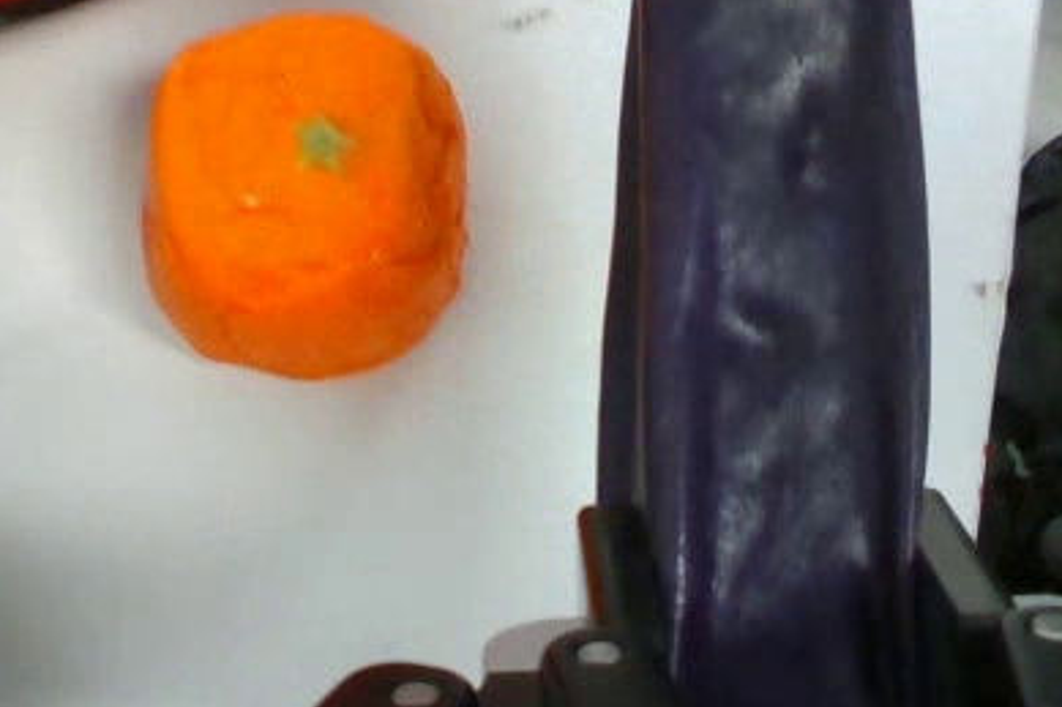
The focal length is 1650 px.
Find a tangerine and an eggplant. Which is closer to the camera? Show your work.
Tangerine: pixel (304, 192), depth ≈ 26.1 cm
Eggplant: pixel (773, 350), depth ≈ 18.2 cm
Compare the depths: 18.2 < 26.1
Closer to the camera: eggplant
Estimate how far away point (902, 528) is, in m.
0.18
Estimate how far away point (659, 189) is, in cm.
18.7
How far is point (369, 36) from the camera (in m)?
0.27
